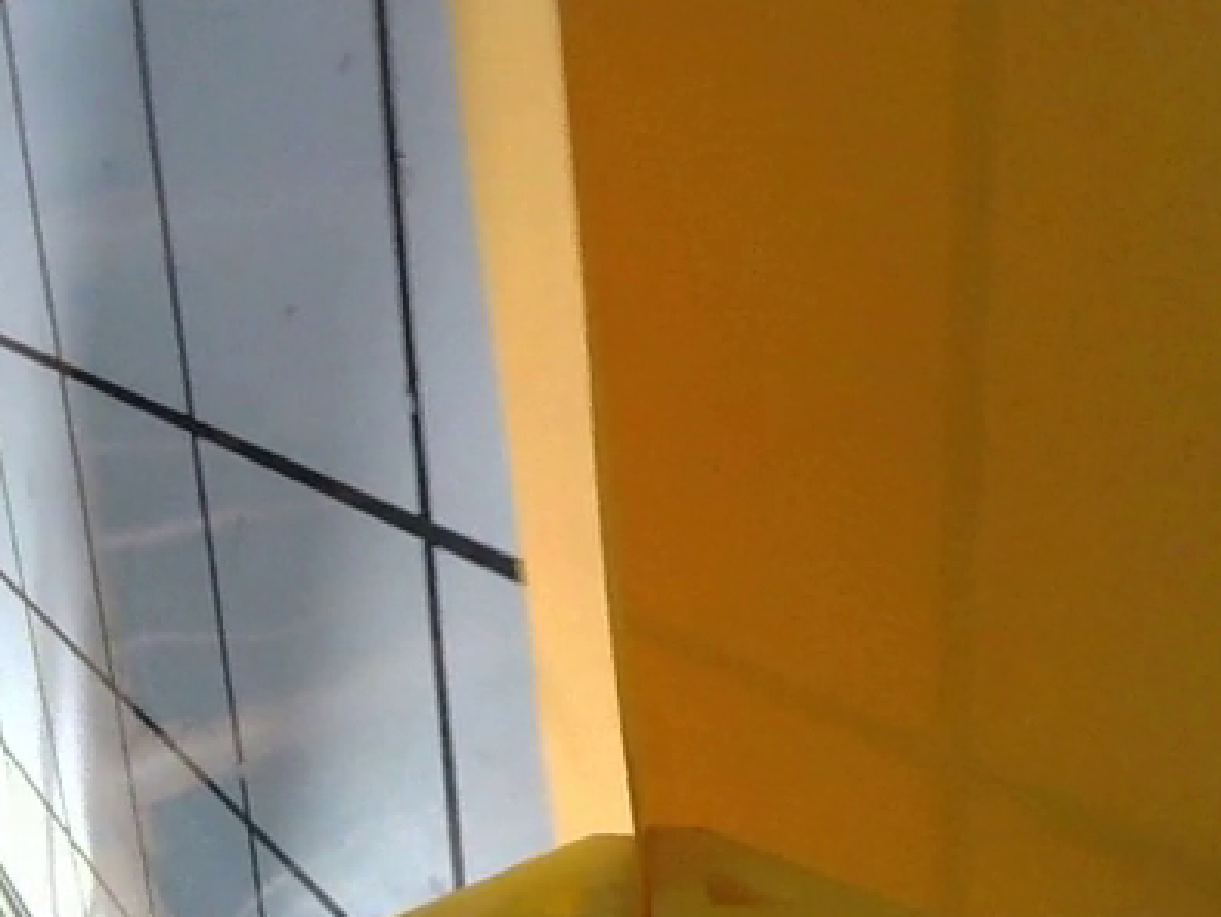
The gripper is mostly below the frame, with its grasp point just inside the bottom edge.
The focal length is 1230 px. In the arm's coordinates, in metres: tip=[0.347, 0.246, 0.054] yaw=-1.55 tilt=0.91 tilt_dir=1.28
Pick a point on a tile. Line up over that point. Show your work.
Tile: at (255, 4)
Spot straight below the gripper: (971, 735)
Error right in the image ≈ -0.141 m
Error up in the image ≈ 0.084 m
Image right, in the arm's axes = (cos(yaw), sin(yaw)) = (cos(-1.55), sin(-1.55)) = (0.021, -1.000)
Image up, in the arm's axes = (-sin(yaw), cos(yaw)) = (1.000, 0.021)
Move = error right × image right + error up × image up = -0.141 × (0.021, -1.000) + 0.084 × (1.000, 0.021) = (0.081, 0.143) m
Goal = tip + move = (0.347, 0.246) + (0.081, 0.143) = (0.428, 0.389) m
Distance to move = √(0.081² + 0.143²) = 0.164 m
Lined up to begin with (within 0.02 m)? 0.164 ≥ 0.02, so no
